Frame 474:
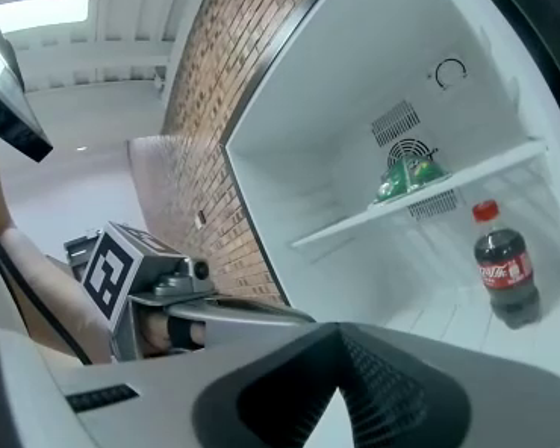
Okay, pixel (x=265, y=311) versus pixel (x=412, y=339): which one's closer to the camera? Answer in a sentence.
Pixel (x=412, y=339) sits closer.

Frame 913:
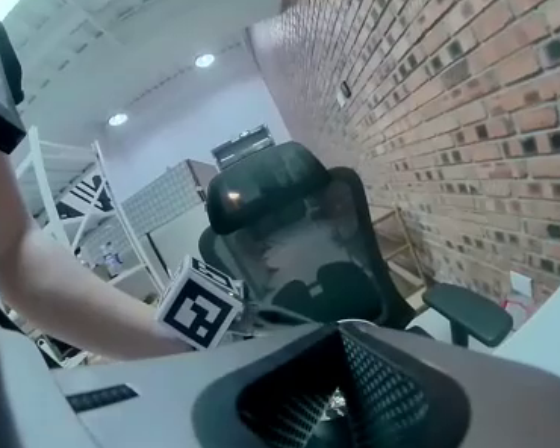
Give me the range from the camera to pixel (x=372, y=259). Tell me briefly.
60.5 cm, roughly.

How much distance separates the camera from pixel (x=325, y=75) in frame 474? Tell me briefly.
Looks like 24.7 cm.

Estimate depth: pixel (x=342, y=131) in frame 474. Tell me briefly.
Estimated at 39.0 cm.

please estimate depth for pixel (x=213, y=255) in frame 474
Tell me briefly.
173.0 cm from the camera.

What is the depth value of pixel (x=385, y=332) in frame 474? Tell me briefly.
8.9 cm, roughly.

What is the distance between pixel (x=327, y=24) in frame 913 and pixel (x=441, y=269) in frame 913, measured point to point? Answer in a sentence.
That's roughly 144.2 cm.

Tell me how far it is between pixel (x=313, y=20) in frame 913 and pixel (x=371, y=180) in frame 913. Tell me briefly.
Around 108.8 cm.

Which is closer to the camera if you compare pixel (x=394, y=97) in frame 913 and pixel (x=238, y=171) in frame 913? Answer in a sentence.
I'd say pixel (x=238, y=171) in frame 913.

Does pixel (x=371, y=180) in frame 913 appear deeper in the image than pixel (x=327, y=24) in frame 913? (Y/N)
Y

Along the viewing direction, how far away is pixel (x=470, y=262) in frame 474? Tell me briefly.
Close to 27.6 cm.

